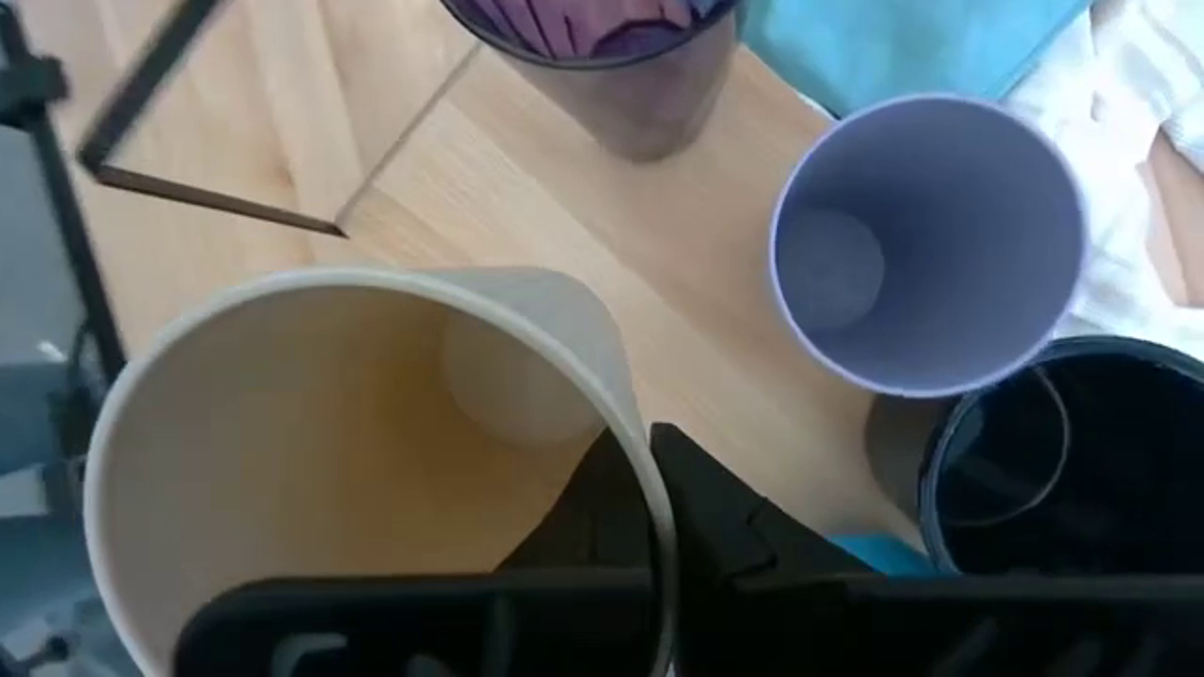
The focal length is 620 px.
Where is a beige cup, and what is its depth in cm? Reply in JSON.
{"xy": [352, 422], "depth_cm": 13.6}
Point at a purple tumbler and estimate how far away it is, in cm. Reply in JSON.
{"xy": [930, 237], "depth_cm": 22.6}
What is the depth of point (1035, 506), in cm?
27.1
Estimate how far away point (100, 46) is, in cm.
38.4
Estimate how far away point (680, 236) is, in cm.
28.7
